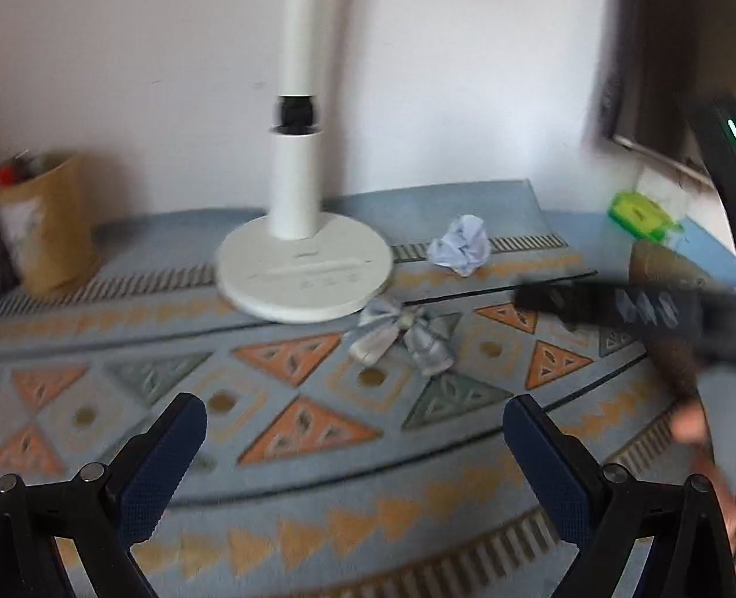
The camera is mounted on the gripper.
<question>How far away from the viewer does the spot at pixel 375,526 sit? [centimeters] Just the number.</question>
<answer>15.7</answer>
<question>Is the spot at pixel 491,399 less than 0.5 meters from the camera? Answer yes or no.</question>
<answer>Yes</answer>
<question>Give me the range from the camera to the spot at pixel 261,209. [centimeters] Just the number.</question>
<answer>37.3</answer>
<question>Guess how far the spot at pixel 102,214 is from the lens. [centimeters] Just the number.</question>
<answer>30.6</answer>
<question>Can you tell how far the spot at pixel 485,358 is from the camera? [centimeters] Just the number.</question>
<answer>25.8</answer>
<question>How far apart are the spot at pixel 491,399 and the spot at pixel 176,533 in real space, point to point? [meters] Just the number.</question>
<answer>0.211</answer>
